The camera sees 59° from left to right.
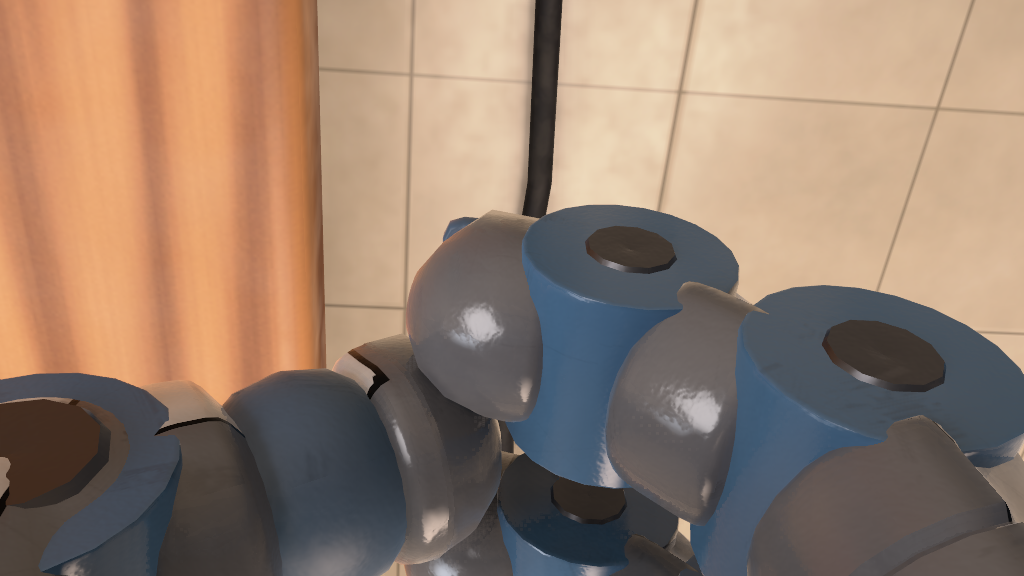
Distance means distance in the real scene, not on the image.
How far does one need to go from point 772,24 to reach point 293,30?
2.858ft

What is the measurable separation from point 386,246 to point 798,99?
54.1cm

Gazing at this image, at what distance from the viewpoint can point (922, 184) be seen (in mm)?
1152

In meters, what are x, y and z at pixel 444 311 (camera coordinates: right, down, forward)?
(-0.006, 0.002, 0.086)

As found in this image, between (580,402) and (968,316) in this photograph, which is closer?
(580,402)

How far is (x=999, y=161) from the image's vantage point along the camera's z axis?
3.744ft

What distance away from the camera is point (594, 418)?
8.5 centimetres

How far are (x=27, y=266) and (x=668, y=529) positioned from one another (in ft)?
0.927

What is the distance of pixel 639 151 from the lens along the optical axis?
1107 mm

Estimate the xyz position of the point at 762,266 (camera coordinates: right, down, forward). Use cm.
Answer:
(33.5, -2.9, 120.0)

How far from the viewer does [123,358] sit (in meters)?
0.332

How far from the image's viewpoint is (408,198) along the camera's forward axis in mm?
1122

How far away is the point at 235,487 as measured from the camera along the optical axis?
0.078 m

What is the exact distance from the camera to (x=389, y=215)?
3.714 ft

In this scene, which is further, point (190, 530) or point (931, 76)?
point (931, 76)

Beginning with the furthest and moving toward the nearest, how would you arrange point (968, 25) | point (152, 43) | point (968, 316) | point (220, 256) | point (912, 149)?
point (968, 316) → point (912, 149) → point (968, 25) → point (220, 256) → point (152, 43)

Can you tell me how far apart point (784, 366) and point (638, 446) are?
0.60 inches

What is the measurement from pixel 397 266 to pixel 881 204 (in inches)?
24.91

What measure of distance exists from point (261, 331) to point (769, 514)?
0.284 meters

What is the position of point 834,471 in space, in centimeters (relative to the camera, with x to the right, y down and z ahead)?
(2.3, 1.3, 6.4)

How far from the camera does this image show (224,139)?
0.957 ft

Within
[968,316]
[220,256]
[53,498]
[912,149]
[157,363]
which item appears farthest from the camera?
[968,316]

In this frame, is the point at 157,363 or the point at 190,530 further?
the point at 157,363
